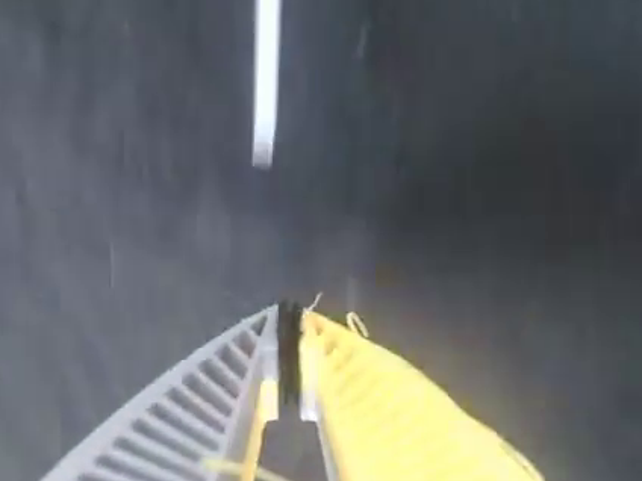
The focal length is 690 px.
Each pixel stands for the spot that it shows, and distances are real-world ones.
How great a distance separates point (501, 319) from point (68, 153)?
0.340 ft

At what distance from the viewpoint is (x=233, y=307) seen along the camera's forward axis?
162 mm

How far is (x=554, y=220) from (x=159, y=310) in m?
0.09

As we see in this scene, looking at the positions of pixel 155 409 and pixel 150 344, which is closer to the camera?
pixel 155 409

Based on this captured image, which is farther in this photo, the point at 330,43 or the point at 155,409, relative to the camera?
the point at 330,43

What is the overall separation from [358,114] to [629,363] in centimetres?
8.0

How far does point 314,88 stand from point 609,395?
0.09 metres

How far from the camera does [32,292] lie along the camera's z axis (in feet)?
0.56

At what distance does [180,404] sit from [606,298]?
0.09 meters

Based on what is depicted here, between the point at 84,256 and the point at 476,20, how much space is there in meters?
0.10

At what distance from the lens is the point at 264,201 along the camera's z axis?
0.503 ft

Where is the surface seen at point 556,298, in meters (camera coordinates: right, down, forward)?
(0.051, 0.013, 0.147)

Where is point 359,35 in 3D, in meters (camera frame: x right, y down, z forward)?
(0.008, -0.042, 0.140)

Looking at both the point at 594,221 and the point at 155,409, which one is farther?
the point at 594,221

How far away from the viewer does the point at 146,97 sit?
0.15 m

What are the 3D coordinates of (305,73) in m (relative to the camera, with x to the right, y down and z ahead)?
(-0.003, -0.035, 0.144)

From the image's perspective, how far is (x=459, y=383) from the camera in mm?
157

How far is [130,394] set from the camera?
0.17 meters

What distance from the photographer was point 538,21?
133 mm

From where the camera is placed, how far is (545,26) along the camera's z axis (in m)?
0.13

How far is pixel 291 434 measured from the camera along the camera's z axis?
0.17 metres
